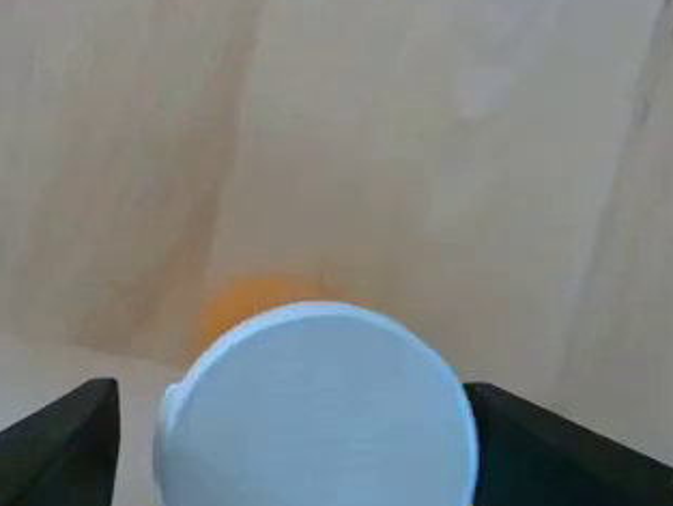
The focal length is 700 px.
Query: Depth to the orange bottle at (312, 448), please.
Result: 10.0 cm
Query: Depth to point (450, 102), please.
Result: 17.1 cm
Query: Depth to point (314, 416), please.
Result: 9.9 cm
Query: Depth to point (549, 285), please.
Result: 18.2 cm
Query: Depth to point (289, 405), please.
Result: 9.8 cm
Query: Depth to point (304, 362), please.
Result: 9.8 cm
